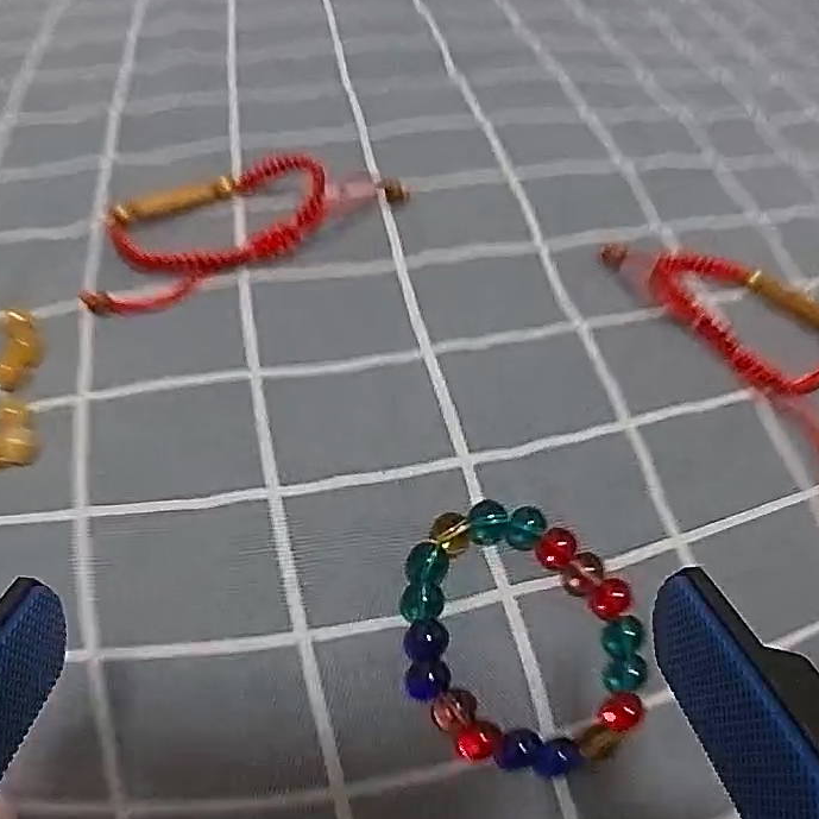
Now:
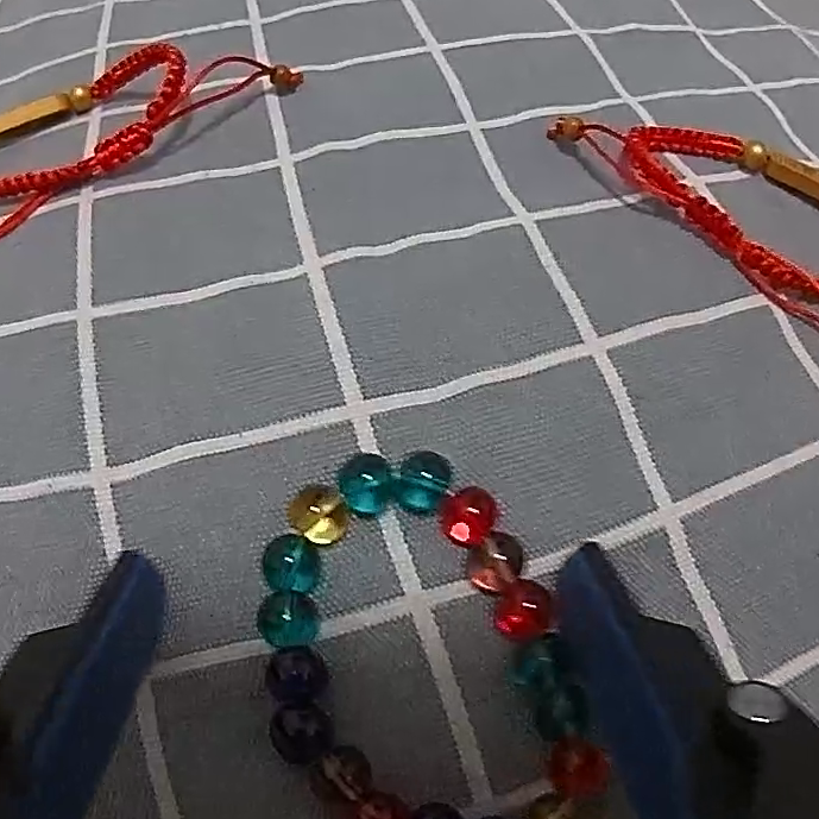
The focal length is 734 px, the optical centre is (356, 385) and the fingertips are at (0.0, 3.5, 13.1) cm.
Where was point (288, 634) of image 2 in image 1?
[423, 611]
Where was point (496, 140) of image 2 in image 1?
[558, 260]
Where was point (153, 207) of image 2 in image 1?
[300, 292]
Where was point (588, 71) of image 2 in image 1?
[629, 201]
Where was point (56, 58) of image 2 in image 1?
[193, 144]
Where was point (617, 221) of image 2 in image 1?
[647, 330]
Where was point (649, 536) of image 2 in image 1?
[664, 555]
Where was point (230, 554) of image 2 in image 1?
[377, 553]
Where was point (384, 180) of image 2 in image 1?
[476, 285]
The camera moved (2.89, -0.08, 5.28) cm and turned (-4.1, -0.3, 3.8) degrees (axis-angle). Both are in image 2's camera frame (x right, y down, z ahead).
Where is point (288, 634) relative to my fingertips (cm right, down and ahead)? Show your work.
Match in image 1: (423, 611)
Lens distortion: small
Corrected for the turn = (423, 611) rotated by (4.1, 0.3, -3.8) degrees = (438, 550)
Shift in x = 438 - 288 = 150 px
Pixels from centre = 438 - 356 = 82 px
Depth = (focal length × move right - pixels from centre × move ahead) / shift = (734 × 2.89 - 82 × 5.28) / 150 = (2121.26 - 432.96) / 150 = 1688.3 / 150 = 11.3 cm
Right of the camera ≈ -1.1 cm
Down from the camera ≈ 4.0 cm
From the fingertips = (right, down, depth) - fingertips = (-1.1, 4.0, 11.3) - (0.0, 3.5, 13.1) = (-1.1, 0.5, -1.8) cm
Between the fingers? yes
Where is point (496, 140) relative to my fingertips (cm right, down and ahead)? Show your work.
Match in image 1: (558, 260)
Lens distortion: small
Corrected for the turn = (558, 260) rotated by (4.1, 0.3, -3.8) degrees = (555, 191)
Shift in x = 555 - 496 = 59 px
Pixels from centre = 555 - 356 = 199 px
Depth = (focal length × move right - pixels from centre × move ahead) / shift = (734 × 2.89 - 199 × 5.28) / 59 = (2121.26 - 1050.72) / 59 = 1070.54 / 59 = 18.1 cm
Right of the camera ≈ 3.6 cm
Down from the camera ≈ -6.4 cm
From the fingertips = (right, down, depth) - fingertips = (3.6, -6.4, 18.1) - (0.0, 3.5, 13.1) = (3.6, -9.9, 5.0) cm
Between the fingers? no
